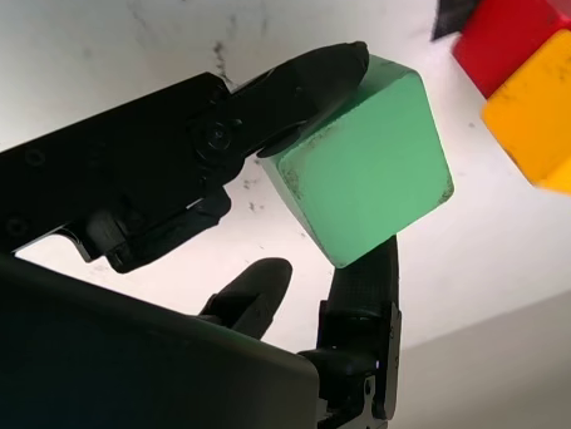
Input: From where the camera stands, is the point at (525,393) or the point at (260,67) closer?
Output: The point at (260,67).
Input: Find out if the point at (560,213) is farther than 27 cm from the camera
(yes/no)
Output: Yes.
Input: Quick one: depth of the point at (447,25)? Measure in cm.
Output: 24.8 cm.
